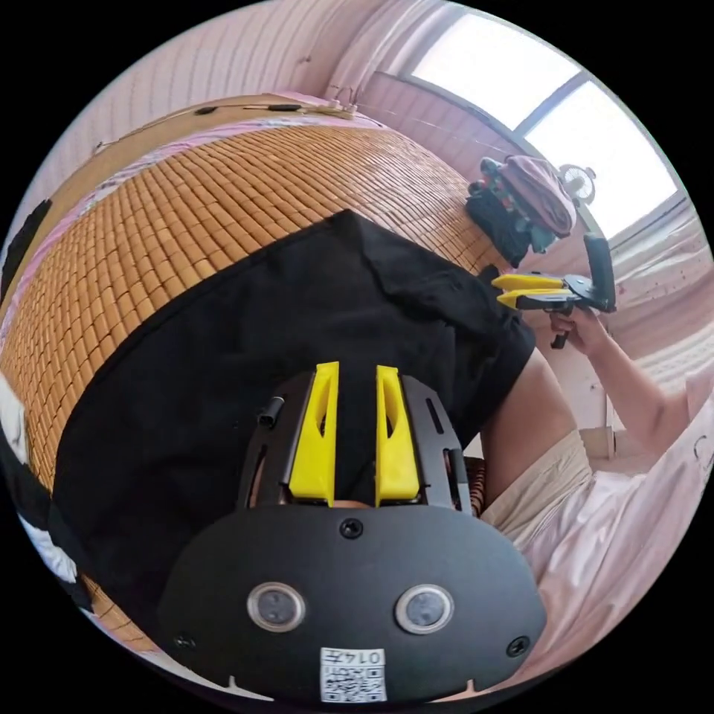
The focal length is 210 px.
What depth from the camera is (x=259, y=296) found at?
0.21 metres

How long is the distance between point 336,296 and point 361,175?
15.22 inches

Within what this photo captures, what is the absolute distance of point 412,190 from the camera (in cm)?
42.9

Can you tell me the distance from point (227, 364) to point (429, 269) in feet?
1.07

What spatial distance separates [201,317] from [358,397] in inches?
7.61

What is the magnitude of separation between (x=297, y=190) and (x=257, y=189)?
75 millimetres

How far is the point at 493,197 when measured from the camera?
0.41 m

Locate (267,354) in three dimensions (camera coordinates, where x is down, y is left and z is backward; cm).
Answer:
(-0.9, 9.4, -19.9)

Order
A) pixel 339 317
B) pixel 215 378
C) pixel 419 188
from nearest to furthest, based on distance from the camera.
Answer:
pixel 215 378
pixel 339 317
pixel 419 188

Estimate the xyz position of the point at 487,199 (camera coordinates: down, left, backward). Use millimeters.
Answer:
(-481, -373, -432)

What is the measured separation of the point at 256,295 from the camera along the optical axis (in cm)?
21.4

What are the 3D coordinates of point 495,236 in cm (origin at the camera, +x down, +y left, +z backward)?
(-37.3, -39.8, -47.3)

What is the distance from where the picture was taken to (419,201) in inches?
16.33

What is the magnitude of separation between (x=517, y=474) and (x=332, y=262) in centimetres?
39.4

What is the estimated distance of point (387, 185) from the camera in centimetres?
39.5

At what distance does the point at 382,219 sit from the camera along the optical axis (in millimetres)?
338

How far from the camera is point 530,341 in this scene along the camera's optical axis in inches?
11.83

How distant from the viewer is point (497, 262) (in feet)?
1.50

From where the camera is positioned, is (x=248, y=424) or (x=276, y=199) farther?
(x=276, y=199)

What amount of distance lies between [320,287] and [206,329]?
141 millimetres

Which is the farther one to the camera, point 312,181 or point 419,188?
point 419,188

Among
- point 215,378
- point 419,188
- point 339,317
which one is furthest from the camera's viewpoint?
point 419,188
